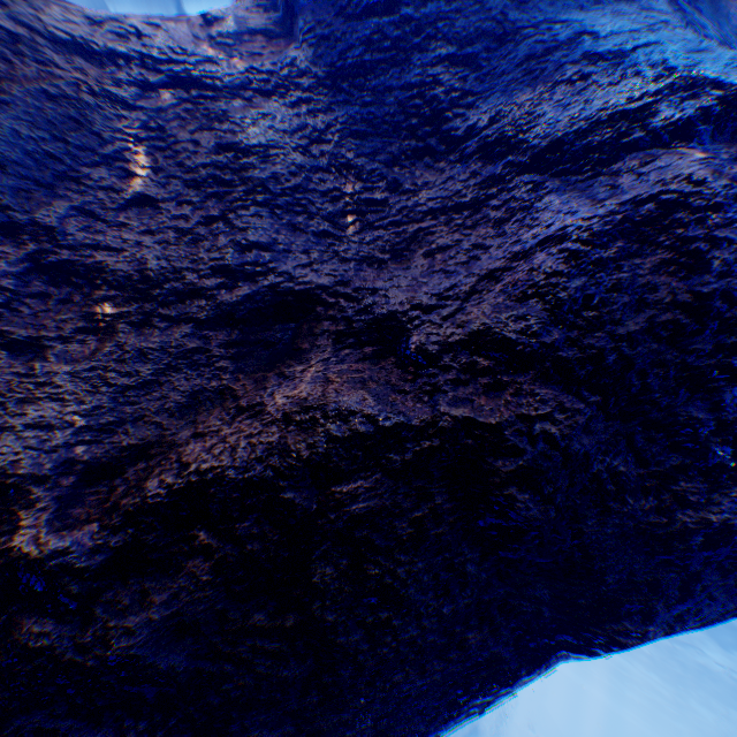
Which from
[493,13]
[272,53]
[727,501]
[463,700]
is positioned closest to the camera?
[727,501]

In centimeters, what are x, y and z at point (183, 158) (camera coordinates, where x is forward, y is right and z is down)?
(253, -127, -144)

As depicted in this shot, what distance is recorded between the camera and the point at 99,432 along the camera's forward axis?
1872 millimetres

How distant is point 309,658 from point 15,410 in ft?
6.04

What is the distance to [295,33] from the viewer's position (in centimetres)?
302

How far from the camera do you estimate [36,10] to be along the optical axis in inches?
93.4

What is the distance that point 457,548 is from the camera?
177 cm

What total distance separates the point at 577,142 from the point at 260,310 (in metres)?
2.04

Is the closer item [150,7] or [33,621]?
[33,621]

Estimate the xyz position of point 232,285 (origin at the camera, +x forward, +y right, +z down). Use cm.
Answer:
(219, -81, -50)

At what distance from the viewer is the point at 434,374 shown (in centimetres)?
181

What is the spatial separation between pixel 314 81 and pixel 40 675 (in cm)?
371

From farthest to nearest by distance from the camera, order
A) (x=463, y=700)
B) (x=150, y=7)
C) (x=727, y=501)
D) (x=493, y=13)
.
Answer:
1. (x=150, y=7)
2. (x=493, y=13)
3. (x=463, y=700)
4. (x=727, y=501)

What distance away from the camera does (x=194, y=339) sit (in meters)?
2.10

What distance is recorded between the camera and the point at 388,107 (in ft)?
8.55

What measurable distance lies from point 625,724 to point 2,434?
4056 inches

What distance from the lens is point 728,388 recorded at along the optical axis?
162 cm

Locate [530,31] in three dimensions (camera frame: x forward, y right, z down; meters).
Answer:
(2.49, 1.09, -2.28)

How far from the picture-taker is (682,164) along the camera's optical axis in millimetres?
1779

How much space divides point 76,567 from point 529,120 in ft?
10.7

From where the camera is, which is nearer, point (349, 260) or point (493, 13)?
point (349, 260)

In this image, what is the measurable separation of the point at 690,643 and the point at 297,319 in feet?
102

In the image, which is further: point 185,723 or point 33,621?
point 185,723
